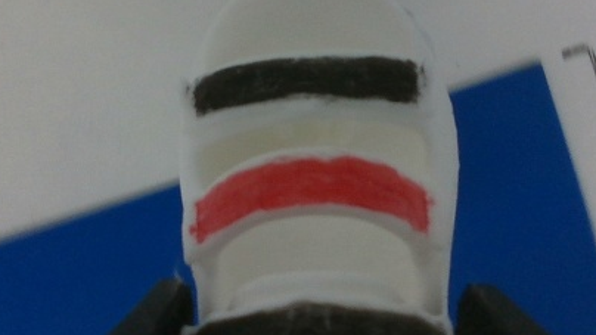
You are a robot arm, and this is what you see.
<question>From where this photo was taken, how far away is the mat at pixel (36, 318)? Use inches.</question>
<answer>7.8in.</answer>
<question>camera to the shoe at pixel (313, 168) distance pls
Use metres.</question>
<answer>0.110m.</answer>
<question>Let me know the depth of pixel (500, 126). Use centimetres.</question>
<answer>19.8cm.</answer>
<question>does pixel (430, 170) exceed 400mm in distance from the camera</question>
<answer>No.</answer>
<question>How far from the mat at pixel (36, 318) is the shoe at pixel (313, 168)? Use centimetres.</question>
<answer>12.7cm.</answer>
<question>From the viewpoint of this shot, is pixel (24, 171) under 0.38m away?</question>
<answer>Yes.</answer>
